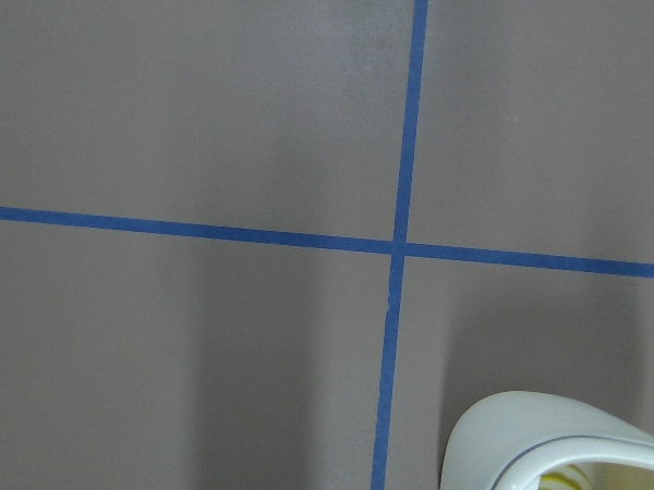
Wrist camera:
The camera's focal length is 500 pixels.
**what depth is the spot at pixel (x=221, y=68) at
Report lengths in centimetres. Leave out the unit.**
39.2

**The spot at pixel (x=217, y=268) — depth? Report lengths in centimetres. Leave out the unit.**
38.6

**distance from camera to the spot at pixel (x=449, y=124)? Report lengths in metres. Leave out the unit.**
0.379

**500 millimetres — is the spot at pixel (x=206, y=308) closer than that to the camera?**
Yes

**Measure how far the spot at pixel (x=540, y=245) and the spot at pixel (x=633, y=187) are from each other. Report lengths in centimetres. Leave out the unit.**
8.1

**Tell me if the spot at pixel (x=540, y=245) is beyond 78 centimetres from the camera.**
No

